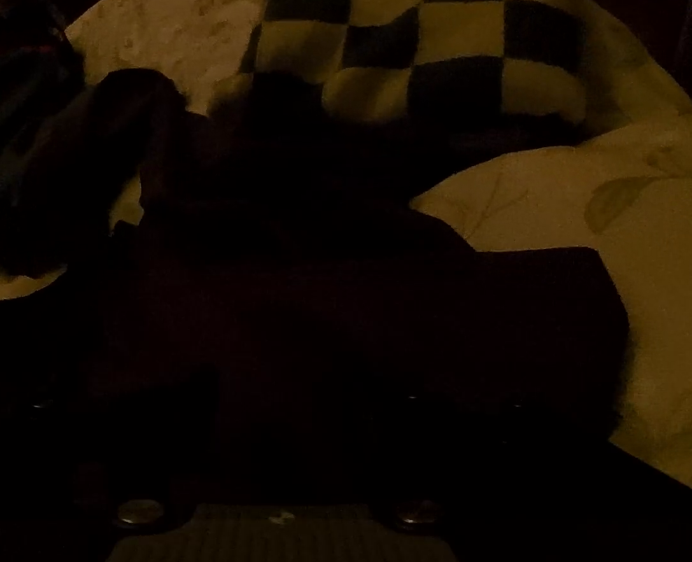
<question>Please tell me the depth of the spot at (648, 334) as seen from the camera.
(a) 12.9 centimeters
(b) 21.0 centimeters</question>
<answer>(a)</answer>
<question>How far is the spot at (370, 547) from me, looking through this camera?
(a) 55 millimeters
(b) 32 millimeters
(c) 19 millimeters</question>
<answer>(a)</answer>
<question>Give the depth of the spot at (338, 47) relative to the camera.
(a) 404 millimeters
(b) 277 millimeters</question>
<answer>(b)</answer>
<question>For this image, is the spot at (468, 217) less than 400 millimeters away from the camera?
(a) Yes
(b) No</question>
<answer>(a)</answer>
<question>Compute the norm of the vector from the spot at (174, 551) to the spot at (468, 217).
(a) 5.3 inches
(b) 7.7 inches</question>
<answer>(b)</answer>
